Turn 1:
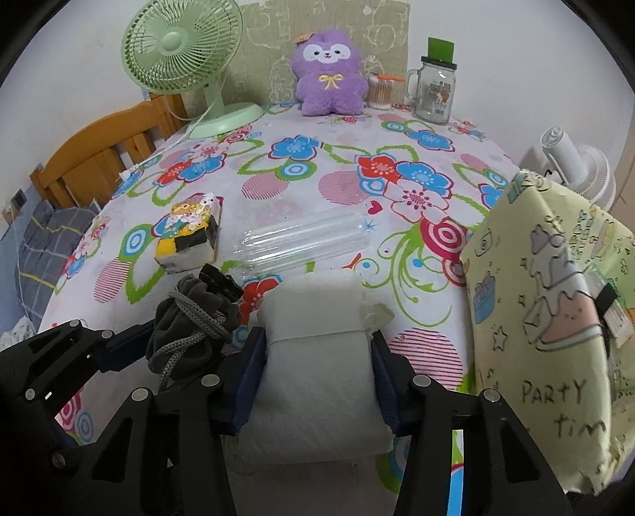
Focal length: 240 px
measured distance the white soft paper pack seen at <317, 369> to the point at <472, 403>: 0.062 metres
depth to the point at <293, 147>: 0.315 metres
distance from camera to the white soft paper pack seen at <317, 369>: 0.092 metres
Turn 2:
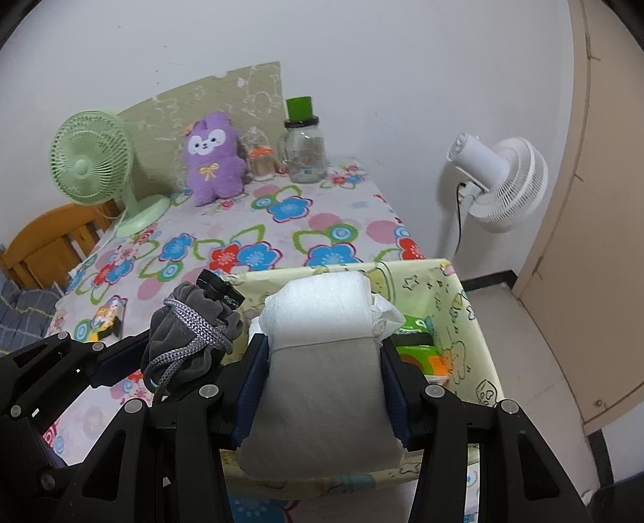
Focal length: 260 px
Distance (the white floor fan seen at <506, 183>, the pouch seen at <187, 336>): 0.717 metres
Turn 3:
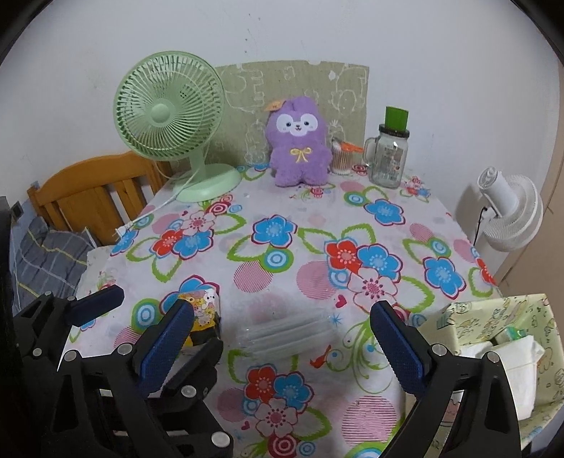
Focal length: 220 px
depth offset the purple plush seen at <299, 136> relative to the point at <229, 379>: 0.262 metres
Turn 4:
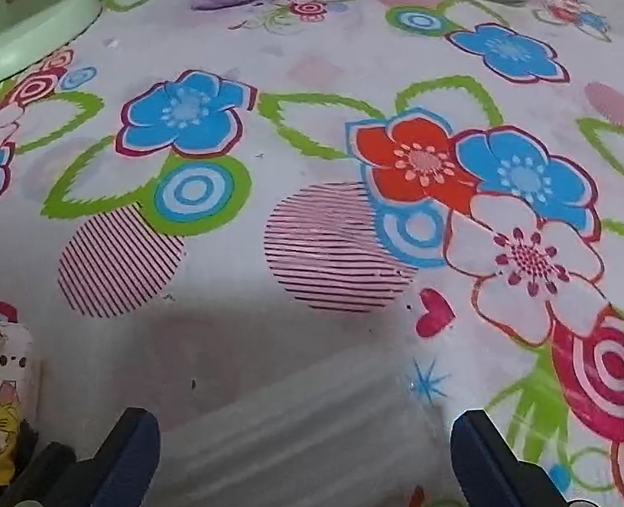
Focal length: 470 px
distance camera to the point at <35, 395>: 0.134 metres
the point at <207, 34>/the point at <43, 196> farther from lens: the point at <207, 34>
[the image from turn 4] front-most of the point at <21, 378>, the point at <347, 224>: the point at <21, 378>
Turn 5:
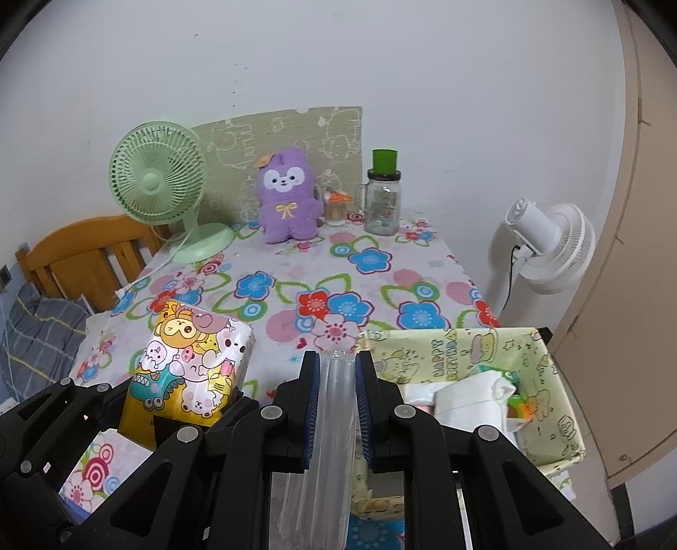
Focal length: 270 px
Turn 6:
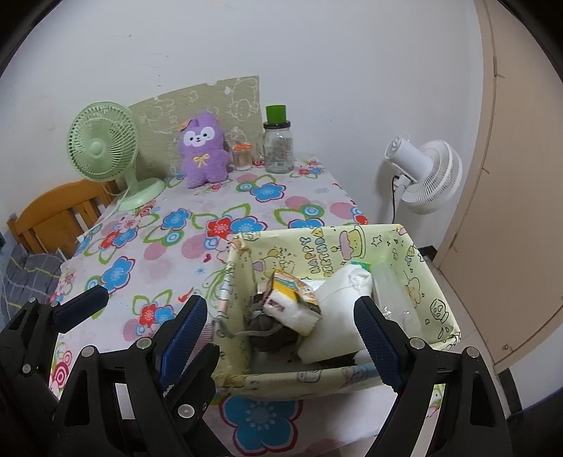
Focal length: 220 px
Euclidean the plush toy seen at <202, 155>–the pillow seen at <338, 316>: 0.531 metres
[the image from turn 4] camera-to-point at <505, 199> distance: 0.197 metres
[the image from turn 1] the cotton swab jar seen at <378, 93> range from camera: 0.401 metres
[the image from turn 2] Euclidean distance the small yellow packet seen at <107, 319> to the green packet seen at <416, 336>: 0.404 metres
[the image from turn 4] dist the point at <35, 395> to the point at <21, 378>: 0.016 metres
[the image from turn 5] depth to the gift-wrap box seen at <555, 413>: 0.165 metres
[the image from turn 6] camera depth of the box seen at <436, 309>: 0.152 metres
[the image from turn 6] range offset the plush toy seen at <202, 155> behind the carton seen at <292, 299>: 0.354 metres
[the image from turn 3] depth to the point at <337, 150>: 0.501 metres
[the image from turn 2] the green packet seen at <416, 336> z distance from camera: 0.201 metres
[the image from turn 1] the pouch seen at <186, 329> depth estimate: 0.107 metres
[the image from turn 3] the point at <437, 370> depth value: 0.050 metres
